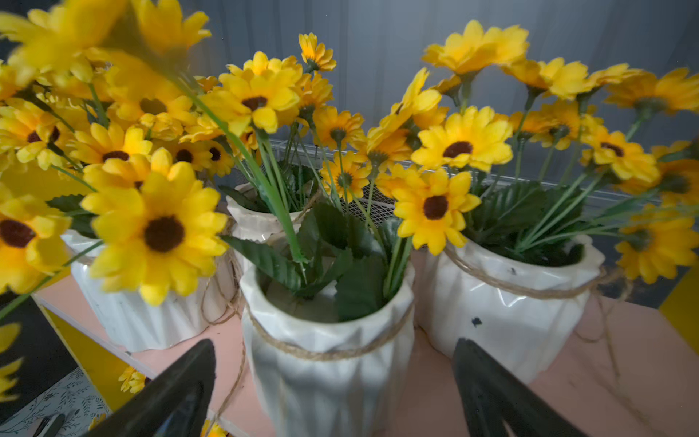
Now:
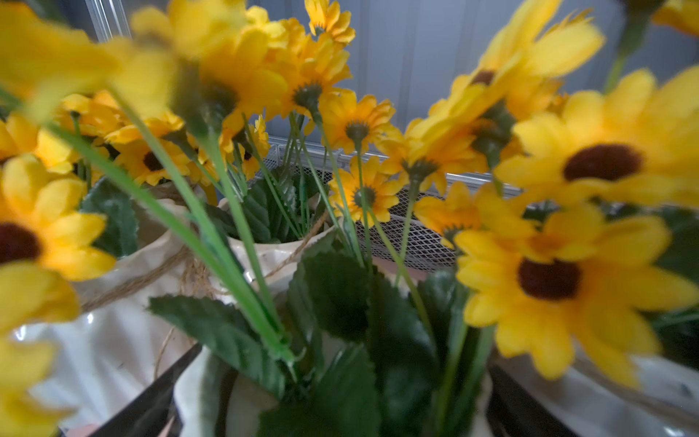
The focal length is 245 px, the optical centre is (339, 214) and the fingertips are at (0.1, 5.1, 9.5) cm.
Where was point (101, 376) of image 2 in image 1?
[162, 307]
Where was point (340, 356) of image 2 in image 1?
[333, 263]
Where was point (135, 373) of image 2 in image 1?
[184, 307]
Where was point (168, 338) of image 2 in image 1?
[206, 287]
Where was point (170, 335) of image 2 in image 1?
[208, 285]
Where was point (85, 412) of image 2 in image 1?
[147, 341]
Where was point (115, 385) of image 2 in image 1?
[170, 315]
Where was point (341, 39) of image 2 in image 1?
[326, 67]
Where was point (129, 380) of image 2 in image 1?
[179, 312]
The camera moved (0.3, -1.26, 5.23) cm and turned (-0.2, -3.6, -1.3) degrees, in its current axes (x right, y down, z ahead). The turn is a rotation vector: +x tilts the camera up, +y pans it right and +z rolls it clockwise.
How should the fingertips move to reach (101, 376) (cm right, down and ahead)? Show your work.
Same point in image 1: (162, 307)
Lens distortion: small
Without the rotation = (162, 307) rotated by (0.2, 3.6, 1.3) degrees = (183, 298)
Disparity in x = 183 − 101 = 82 px
Pixels from centre = 183 − 339 = -156 px
Depth = (focal length × move right − pixels from centre × move ahead) ÷ disparity = (245 × 0.3 − (-156) × 5.23) ÷ 82 = (73.5 − (-815.88)) ÷ 82 = 889.38 ÷ 82 = 10.8 cm
Right of the camera ≈ -10.5 cm
Down from the camera ≈ 6.6 cm
From the fingertips = (right, down, depth) − fingertips = (-10.5, 6.6, 10.8) − (0.1, 5.1, 9.5) = (-10.6, 1.5, 1.3) cm
Is that point where the fingertips would close? no
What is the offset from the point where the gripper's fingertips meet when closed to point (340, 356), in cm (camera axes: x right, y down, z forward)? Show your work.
Same point in image 1: (333, 263)
Lens distortion: small
Without the rotation = (333, 263) rotated by (0.2, 3.6, 1.3) degrees = (347, 262)
Disparity in y = 262 − 356 = -94 px
Pixels from centre = 262 − 214 = 48 px
Depth = (focal length × move down − pixels from centre × move ahead) ÷ disparity = (245 × (-1.26) − 48 × 5.23) ÷ (-94) = (-308.7 − 251.04) ÷ (-94) = -559.74 ÷ (-94) = 6.0 cm
Right of the camera ≈ 0.0 cm
Down from the camera ≈ 3.2 cm
From the fingertips = (right, down, depth) − fingertips = (0.0, 3.2, 6.0) − (0.1, 5.1, 9.5) = (-0.1, -1.9, -3.5) cm
Is that point where the fingertips would close? no
